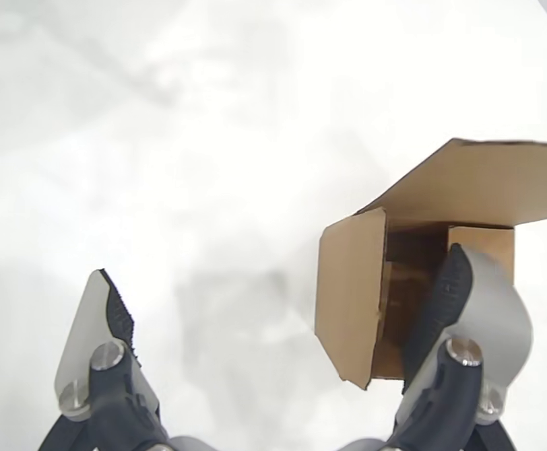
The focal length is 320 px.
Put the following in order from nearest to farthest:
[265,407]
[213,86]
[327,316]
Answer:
1. [327,316]
2. [265,407]
3. [213,86]

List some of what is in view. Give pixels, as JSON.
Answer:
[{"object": "carton", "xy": [349, 304]}]

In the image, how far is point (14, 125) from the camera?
0.244m

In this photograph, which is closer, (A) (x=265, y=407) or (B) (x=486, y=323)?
(B) (x=486, y=323)

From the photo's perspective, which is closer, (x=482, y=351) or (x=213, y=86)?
(x=482, y=351)

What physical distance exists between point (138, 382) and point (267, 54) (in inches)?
9.50

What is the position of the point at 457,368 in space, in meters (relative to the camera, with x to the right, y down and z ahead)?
(0.042, 0.033, 0.069)

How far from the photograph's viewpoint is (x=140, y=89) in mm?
247

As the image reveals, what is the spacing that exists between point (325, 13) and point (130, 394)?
11.08 inches

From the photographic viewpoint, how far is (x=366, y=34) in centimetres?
25.2

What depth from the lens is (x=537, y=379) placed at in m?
0.224

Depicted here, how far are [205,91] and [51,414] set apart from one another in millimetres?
263

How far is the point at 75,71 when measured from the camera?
0.248 m

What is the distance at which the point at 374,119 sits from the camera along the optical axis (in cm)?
24.6

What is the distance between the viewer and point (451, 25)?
0.835 ft

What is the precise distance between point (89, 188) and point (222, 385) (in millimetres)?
172

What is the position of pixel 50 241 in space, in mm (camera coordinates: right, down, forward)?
(-162, 12, 236)

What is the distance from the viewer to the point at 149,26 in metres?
0.252
